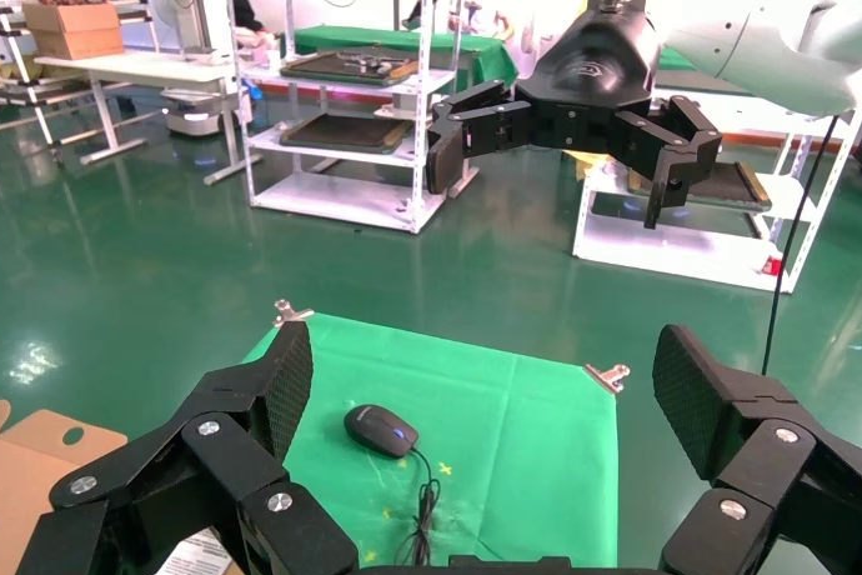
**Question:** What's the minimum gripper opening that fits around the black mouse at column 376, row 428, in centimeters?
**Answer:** 5.6 centimeters

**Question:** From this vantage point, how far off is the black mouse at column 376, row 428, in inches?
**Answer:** 29.4 inches

